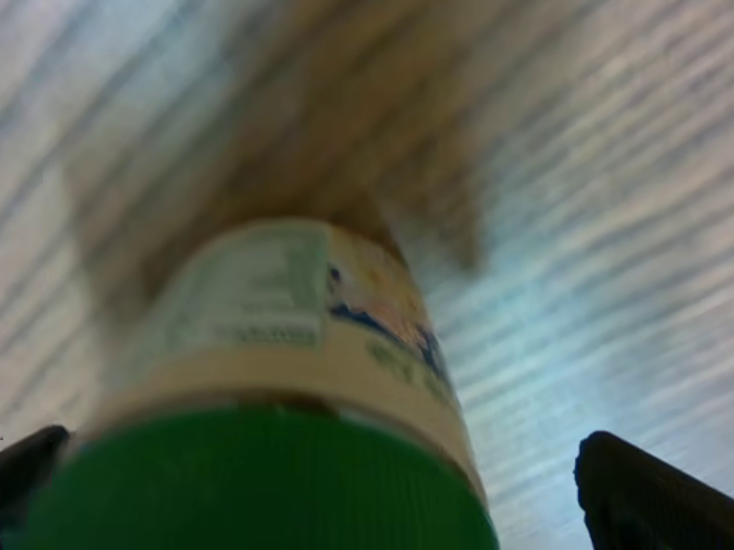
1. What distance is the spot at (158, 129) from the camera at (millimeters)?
100 millimeters
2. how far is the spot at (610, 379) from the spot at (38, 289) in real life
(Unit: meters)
0.151 meters
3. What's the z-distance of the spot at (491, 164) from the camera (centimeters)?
10.9 centimeters
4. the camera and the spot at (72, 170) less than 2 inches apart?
no
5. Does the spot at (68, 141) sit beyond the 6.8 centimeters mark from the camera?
yes
